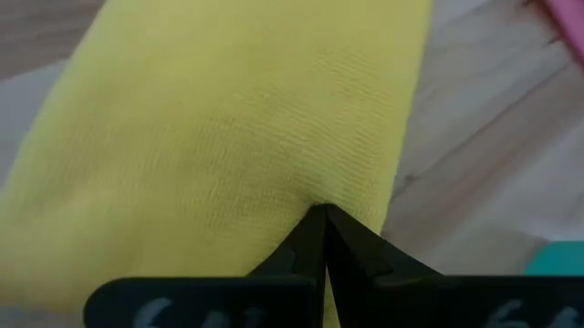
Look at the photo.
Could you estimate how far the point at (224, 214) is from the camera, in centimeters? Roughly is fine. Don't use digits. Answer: nine centimetres
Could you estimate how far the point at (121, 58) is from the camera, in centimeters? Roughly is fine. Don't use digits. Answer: nine centimetres
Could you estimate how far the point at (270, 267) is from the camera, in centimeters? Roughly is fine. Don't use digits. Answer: six centimetres
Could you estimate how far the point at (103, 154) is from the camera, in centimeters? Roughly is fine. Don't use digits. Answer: eight centimetres
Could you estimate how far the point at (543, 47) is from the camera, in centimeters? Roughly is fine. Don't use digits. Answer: sixteen centimetres
